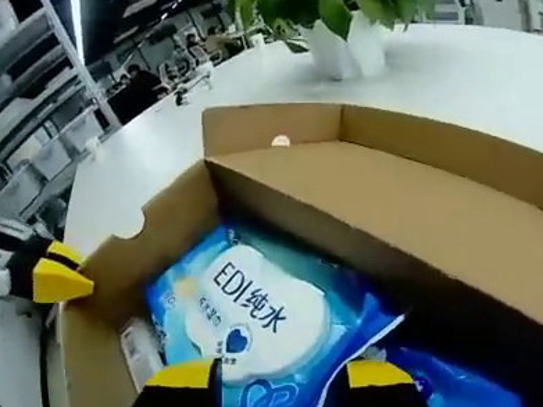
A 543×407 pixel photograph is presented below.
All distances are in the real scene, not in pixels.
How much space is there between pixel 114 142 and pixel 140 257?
3.606ft

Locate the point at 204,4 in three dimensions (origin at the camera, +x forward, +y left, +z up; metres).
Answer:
(5.288, 1.473, 4.441)

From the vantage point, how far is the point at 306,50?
0.59m

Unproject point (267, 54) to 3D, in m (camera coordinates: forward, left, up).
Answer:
(1.129, 0.020, 0.632)

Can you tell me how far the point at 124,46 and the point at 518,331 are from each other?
6893 mm

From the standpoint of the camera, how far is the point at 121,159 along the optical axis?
0.78 meters

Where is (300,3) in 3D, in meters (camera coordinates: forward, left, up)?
(0.392, -0.044, 0.325)

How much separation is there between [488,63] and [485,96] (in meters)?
0.17

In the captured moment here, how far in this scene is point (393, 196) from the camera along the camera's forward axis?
0.14m

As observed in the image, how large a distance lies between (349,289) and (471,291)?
0.208ft

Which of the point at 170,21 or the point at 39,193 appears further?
the point at 170,21

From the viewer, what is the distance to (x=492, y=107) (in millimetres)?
278

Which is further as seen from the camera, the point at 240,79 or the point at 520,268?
the point at 240,79

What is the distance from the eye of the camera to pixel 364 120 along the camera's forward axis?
0.878 ft

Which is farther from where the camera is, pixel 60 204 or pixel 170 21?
pixel 170 21

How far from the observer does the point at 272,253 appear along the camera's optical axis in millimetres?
182

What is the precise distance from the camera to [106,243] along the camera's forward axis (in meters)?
0.19

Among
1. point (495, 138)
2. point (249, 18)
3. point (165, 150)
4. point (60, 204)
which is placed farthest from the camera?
point (60, 204)

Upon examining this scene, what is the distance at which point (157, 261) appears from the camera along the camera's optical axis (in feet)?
0.71

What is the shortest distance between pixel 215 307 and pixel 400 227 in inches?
4.76

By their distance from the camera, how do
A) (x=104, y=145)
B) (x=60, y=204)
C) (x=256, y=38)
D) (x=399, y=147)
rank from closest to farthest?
(x=399, y=147) → (x=104, y=145) → (x=256, y=38) → (x=60, y=204)

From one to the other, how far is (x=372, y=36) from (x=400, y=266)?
1.670 ft

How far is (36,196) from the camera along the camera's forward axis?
166.6cm
